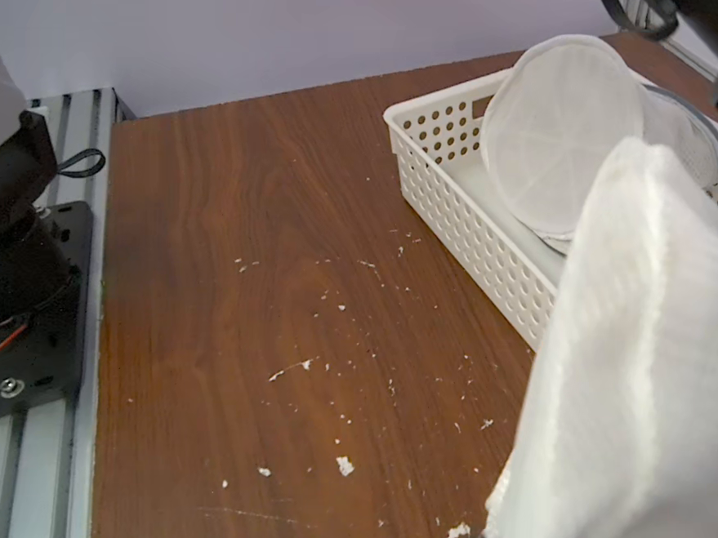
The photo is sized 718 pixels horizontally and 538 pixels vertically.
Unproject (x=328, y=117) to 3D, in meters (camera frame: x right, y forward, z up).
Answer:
(-0.028, 0.691, 0.173)

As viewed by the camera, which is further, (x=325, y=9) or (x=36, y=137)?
(x=325, y=9)

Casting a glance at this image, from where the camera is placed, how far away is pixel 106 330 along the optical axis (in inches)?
19.40

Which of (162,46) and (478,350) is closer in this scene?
(478,350)

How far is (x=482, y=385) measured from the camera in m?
0.399

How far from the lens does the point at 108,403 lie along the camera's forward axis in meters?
0.442

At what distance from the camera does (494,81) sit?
1.659ft

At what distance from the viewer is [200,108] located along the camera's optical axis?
28.87 inches

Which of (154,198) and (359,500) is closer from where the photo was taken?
(359,500)

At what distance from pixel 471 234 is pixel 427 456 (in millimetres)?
161

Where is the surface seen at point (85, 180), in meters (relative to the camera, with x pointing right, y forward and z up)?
(-0.267, 0.640, 0.086)

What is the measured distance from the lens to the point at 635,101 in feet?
1.254

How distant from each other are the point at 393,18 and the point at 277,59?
0.509 feet

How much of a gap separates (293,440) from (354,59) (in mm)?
504

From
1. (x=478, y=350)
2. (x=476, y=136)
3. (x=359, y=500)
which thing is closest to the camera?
(x=359, y=500)

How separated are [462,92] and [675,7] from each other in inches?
12.98

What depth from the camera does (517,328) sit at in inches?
16.33

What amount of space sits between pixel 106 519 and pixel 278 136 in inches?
16.12

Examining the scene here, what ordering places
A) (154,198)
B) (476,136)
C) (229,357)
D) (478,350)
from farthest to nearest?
(154,198), (476,136), (229,357), (478,350)

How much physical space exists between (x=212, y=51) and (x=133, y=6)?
0.283ft

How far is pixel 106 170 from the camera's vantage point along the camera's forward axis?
65.6 centimetres

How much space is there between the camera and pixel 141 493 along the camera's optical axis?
1.282ft

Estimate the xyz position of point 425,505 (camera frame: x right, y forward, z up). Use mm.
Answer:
(45, 349, -140)
